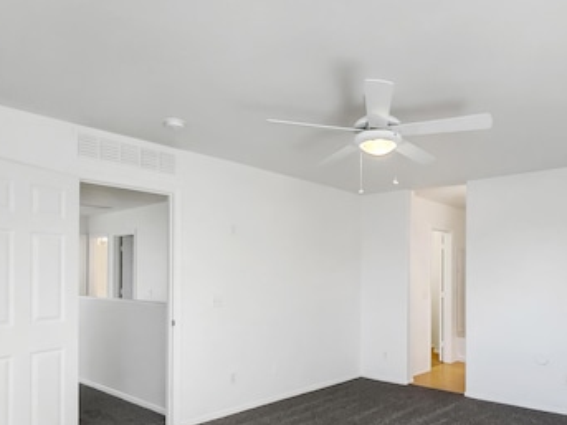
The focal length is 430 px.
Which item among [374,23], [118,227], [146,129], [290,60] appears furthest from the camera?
[118,227]

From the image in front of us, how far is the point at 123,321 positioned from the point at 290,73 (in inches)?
152

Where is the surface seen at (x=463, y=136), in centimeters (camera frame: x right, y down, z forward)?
(147, -61, 331)

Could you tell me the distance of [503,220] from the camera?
4.46 meters

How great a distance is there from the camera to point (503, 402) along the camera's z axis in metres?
4.17

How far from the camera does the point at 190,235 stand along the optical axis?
170 inches

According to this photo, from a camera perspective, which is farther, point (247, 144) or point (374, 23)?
point (247, 144)

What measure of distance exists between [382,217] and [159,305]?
2922mm

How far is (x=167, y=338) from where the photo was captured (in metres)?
4.28

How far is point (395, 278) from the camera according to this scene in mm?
5440

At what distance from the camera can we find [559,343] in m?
3.84

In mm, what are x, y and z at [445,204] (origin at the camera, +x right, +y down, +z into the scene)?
(2583, -125, 6419)

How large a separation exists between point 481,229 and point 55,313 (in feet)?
13.5

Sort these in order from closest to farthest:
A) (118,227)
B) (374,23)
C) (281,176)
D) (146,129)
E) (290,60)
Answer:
(374,23) → (290,60) → (146,129) → (281,176) → (118,227)

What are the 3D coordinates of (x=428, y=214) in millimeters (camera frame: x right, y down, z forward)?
(2123, 31, 5894)

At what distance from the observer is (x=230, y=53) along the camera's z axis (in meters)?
2.46

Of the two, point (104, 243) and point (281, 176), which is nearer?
point (281, 176)

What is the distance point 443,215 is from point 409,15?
16.1 ft

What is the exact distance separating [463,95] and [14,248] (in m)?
3.16

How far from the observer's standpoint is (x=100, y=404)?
4976 mm

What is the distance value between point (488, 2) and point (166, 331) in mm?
4054

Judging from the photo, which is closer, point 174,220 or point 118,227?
point 174,220

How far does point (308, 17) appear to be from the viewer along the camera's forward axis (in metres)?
2.05
